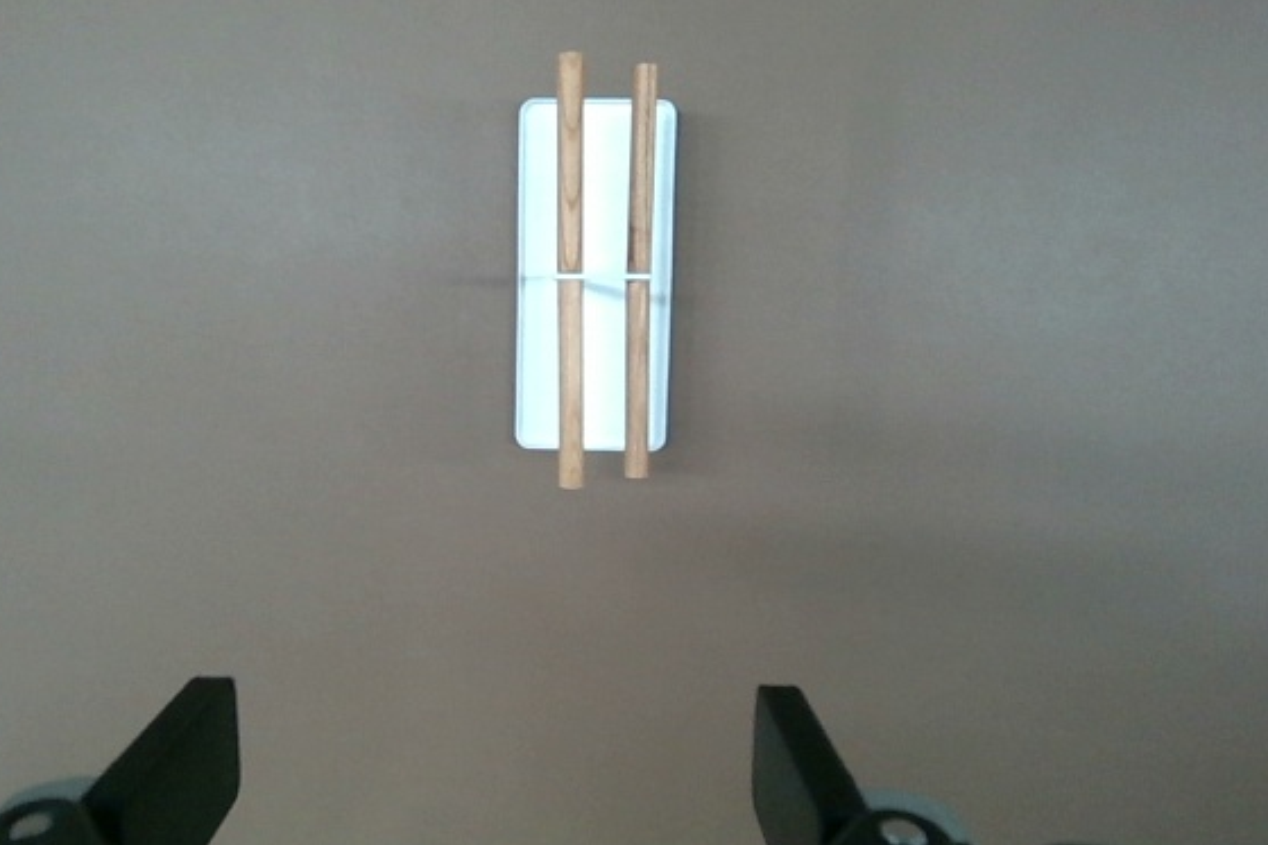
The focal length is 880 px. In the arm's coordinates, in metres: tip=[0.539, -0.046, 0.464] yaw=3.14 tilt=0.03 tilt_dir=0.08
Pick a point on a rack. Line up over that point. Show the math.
Rack: at (603, 347)
Where the gripper would land: (559, 433)
Gap right in the picture ≈ 0.032 m
Gap up in the picture ≈ 0.060 m
Picture right, in the arm's axes = (cos(yaw), sin(yaw)) = (cos(3.14), sin(3.14)) = (-1.000, 0.002)
Picture up, in the arm's axes = (-sin(yaw), cos(yaw)) = (-0.002, -1.000)
Move = gap right × picture right + gap up × picture up = 0.032 × (-1.000, 0.002) + 0.060 × (-0.002, -1.000) = (-0.032, -0.060) m
Goal = tip + move = (0.539, -0.046) + (-0.032, -0.060) = (0.507, -0.106) m
Distance to move = √((-0.032)² + (-0.060)²) = 0.068 m
Lined up to begin with (within 0.02 m)? 0.068 ≥ 0.02, so no
